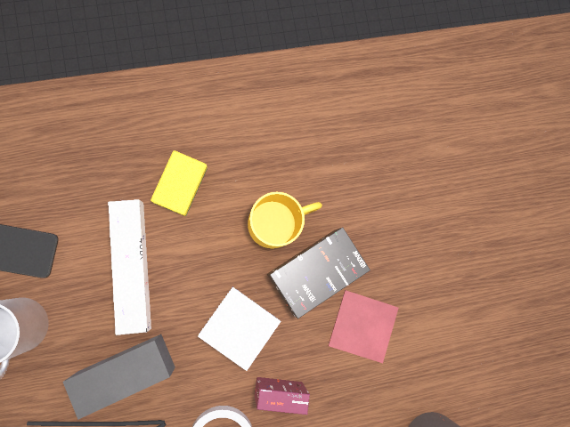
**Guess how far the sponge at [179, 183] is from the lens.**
0.773 meters

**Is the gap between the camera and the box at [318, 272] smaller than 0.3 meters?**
No

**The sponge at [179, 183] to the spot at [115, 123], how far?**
0.147 meters

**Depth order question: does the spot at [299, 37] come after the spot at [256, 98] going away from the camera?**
Yes

